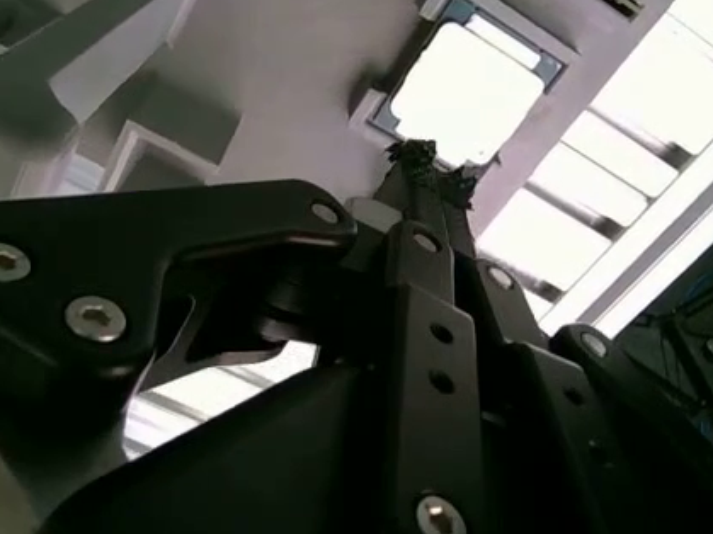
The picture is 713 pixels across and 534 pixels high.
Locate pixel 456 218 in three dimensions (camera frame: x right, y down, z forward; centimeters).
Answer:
(2.2, -1.1, 14.8)

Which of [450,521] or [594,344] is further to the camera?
[594,344]

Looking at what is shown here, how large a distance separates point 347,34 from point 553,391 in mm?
178

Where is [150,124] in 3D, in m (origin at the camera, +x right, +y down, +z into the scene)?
(-0.068, -0.047, 0.221)

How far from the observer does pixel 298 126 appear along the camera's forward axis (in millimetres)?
257

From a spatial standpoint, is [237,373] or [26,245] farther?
[237,373]

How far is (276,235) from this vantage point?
0.103m

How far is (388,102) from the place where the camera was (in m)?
0.237

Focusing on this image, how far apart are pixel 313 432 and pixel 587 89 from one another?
207mm

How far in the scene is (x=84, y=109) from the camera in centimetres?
16.4

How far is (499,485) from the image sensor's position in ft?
0.267

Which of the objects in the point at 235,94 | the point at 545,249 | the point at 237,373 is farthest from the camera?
the point at 237,373

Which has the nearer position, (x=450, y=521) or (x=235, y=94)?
(x=450, y=521)

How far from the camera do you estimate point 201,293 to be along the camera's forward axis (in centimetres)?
10.0

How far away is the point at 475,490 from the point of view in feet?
0.229

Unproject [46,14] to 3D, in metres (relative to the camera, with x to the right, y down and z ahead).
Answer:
(-0.108, -0.089, 0.234)

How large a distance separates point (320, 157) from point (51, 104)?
0.151 metres

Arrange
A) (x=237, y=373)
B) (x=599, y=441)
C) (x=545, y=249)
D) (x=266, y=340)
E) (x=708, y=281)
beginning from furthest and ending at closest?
(x=708, y=281) > (x=237, y=373) > (x=545, y=249) > (x=266, y=340) > (x=599, y=441)

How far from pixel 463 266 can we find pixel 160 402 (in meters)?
0.264

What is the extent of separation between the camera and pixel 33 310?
0.072 meters

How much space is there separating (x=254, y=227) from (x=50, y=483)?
0.047 meters

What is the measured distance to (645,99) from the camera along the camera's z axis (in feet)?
0.830

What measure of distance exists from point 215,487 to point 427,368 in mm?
31
